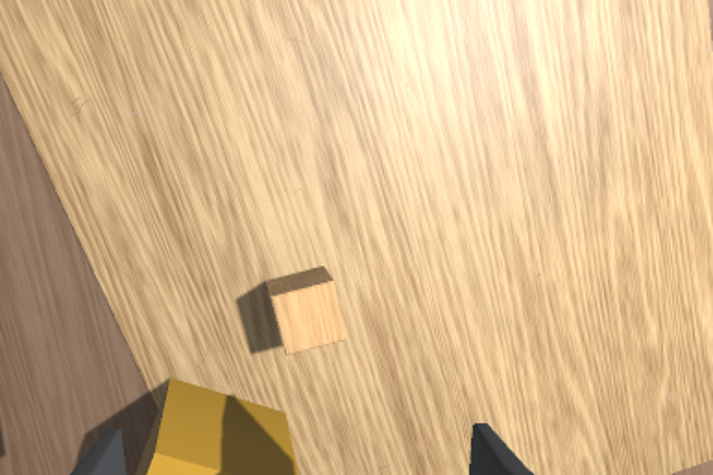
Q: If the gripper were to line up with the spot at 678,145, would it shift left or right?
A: right
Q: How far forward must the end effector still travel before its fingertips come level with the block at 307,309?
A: 8.5 cm
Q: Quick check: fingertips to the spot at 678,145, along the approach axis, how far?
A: 12.6 cm
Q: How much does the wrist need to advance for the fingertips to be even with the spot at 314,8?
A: 10.8 cm
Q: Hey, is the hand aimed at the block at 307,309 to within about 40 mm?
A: yes
